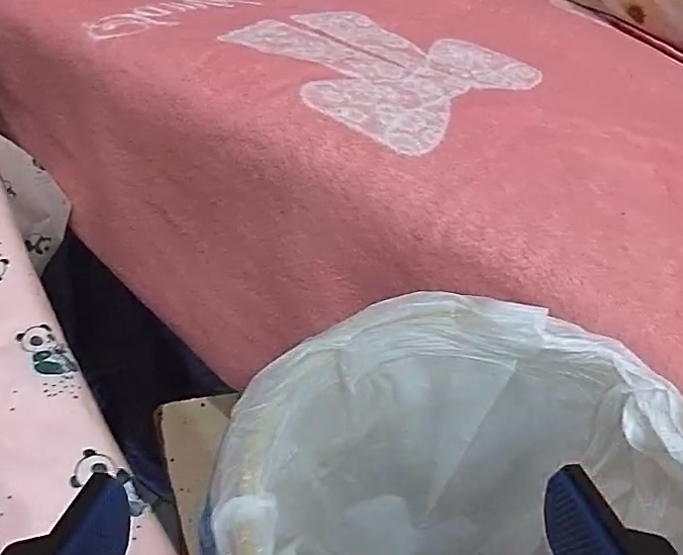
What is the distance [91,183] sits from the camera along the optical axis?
1.795ft

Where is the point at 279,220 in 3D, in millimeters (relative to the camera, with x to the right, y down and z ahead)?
(-42, -39, 422)

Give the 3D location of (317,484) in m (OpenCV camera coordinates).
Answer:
(-0.014, 0.125, 0.363)

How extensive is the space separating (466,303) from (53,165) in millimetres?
464

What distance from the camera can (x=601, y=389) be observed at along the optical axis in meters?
0.32

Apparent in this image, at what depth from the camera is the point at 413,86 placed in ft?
1.61

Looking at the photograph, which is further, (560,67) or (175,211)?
(560,67)

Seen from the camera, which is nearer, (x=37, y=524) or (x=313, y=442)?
(x=37, y=524)

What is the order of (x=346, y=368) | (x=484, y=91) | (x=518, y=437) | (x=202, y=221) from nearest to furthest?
(x=346, y=368), (x=518, y=437), (x=202, y=221), (x=484, y=91)

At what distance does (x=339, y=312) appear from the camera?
42.0cm

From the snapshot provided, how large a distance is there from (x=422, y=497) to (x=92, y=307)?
468 millimetres

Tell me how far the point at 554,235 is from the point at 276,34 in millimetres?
302

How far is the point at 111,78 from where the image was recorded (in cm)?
46.2

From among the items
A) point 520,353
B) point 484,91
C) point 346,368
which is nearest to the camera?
point 346,368

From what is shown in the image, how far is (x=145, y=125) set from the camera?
459 mm

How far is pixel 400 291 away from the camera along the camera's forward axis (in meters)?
0.39

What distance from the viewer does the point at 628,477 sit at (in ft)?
1.02

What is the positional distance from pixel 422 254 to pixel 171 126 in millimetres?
215

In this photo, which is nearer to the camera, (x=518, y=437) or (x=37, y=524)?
(x=37, y=524)

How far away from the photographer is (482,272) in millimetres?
356

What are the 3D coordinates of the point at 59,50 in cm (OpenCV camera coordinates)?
(-25.2, -20.7, 49.3)

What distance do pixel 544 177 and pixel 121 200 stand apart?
0.35 m

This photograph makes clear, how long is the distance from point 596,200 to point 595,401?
157 millimetres
